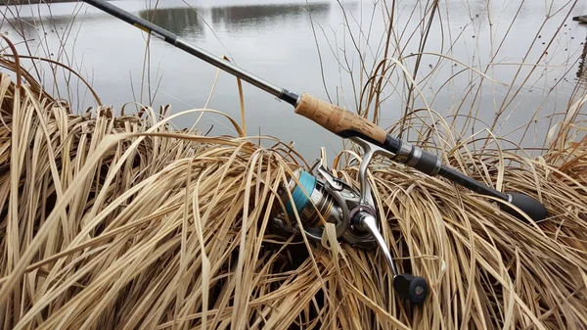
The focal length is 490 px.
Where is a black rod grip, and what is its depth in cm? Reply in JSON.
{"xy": [525, 207], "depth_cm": 41.8}
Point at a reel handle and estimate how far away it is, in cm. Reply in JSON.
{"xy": [399, 280], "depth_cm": 32.9}
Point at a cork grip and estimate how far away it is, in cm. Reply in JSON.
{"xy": [338, 118], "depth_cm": 40.8}
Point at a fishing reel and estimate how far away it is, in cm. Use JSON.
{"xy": [343, 214], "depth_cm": 36.9}
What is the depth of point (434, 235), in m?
0.37
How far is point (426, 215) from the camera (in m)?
0.39
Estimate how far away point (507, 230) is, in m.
0.40
